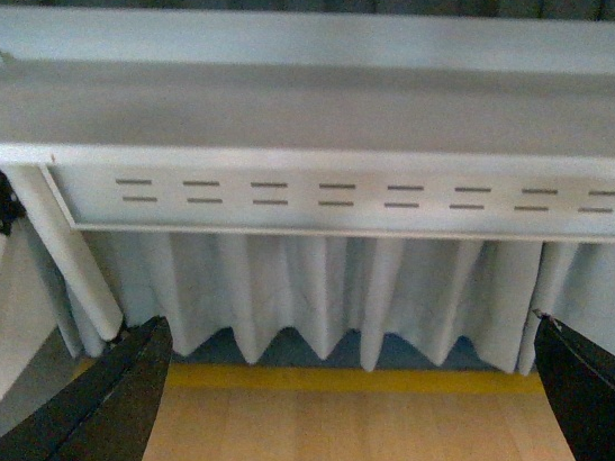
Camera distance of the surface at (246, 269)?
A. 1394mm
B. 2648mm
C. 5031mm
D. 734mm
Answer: D
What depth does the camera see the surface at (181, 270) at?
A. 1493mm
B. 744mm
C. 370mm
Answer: B
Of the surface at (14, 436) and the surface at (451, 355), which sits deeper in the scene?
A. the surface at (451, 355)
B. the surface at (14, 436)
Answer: A
